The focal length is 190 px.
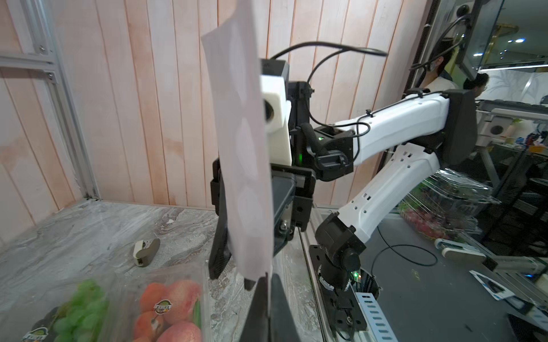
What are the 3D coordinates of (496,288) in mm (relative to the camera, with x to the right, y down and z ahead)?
(543, 253, 456)

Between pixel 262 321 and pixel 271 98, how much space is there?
11.6 cm

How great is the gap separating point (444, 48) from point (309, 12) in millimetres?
342

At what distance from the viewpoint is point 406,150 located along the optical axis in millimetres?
363

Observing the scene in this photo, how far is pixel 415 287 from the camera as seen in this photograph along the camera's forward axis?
440mm

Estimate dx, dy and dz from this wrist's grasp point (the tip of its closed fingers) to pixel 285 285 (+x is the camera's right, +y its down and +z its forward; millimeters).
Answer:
(36, 174, 322)

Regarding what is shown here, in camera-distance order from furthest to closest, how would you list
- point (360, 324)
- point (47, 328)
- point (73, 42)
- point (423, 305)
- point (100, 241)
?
1. point (73, 42)
2. point (100, 241)
3. point (423, 305)
4. point (360, 324)
5. point (47, 328)

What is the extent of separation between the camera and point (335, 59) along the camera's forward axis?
0.548 m

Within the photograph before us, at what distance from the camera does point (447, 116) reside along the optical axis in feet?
1.019

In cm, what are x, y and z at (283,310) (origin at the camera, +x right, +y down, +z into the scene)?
(0.5, 4.6, 7.0)

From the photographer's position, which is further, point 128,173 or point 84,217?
point 128,173

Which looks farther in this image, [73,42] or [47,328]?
[73,42]

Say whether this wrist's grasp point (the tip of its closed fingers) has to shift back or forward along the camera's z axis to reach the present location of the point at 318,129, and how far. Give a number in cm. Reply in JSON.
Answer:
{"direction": "forward", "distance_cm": 20.5}

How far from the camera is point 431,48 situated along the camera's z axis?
500mm

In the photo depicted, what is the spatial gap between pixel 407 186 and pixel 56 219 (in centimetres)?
86.4

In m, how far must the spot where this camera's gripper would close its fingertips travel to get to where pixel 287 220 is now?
0.087

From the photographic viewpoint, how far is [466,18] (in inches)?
15.90

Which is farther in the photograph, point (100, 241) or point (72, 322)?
point (100, 241)

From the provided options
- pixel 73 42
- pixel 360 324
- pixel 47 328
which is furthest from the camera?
pixel 73 42

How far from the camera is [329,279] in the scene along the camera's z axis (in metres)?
0.401

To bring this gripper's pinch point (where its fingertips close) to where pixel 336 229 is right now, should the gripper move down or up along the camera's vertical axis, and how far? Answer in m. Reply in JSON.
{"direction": "down", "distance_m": 0.052}

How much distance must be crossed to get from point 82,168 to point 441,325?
1014 mm

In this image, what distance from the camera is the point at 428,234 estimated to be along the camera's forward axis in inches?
23.20

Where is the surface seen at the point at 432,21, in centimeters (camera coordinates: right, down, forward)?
(41.9, -37.0, 49.1)

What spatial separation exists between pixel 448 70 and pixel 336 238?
0.472 m

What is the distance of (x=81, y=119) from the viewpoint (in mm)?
587
